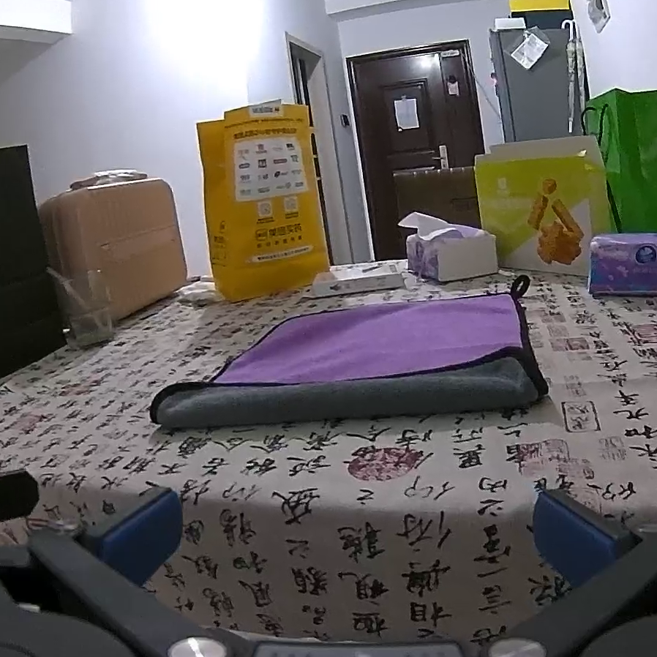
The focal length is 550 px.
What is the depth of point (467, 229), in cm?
79.7
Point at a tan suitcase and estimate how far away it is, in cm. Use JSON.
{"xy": [121, 228], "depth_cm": 83.8}
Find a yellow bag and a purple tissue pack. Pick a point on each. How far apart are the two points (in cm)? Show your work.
Yellow bag: pixel (263, 215), depth: about 81.5 cm
Purple tissue pack: pixel (628, 265), depth: about 56.8 cm
Offset in the image plane: about 47.6 cm
Depth offset = 81.5 - 56.8 = 24.7 cm
Straight-line distance = sqrt(offset in the image plane^2 + depth offset^2) = sqrt(47.6^2 + 24.7^2) = 53.6 cm
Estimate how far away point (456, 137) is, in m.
4.687
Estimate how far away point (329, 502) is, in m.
0.285
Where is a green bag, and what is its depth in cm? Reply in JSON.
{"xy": [628, 123], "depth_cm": 65.4}
